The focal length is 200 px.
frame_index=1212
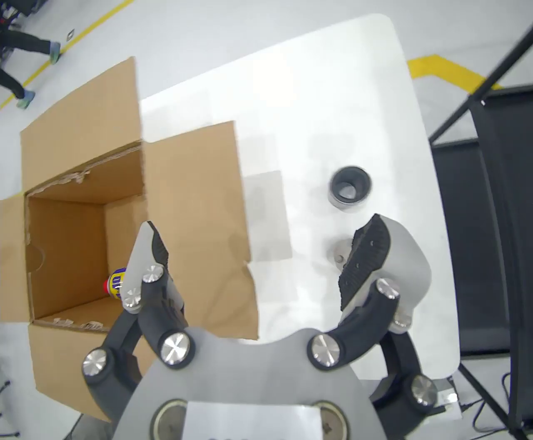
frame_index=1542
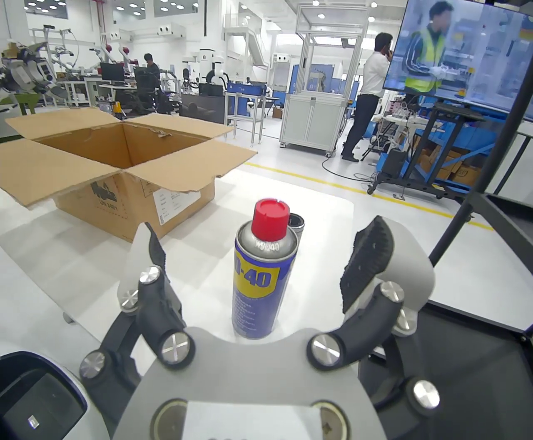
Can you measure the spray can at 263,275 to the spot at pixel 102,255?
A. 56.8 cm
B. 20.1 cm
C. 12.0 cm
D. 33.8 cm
D. 33.8 cm

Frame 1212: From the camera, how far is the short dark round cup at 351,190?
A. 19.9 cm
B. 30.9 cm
B. 30.9 cm

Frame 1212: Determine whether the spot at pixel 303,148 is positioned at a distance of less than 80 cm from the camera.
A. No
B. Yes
B. Yes

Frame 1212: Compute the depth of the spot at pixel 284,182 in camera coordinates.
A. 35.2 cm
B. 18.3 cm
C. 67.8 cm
A. 35.2 cm

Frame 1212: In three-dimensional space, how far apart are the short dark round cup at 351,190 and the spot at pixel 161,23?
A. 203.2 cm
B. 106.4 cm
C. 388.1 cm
A. 203.2 cm

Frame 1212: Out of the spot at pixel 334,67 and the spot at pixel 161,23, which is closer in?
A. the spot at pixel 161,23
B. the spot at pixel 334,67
B. the spot at pixel 334,67

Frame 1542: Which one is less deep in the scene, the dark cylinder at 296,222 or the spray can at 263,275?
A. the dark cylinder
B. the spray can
B. the spray can

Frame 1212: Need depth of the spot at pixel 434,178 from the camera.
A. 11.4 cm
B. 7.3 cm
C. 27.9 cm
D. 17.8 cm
C. 27.9 cm

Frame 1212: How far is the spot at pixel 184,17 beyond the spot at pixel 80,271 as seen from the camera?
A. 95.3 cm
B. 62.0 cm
A. 95.3 cm

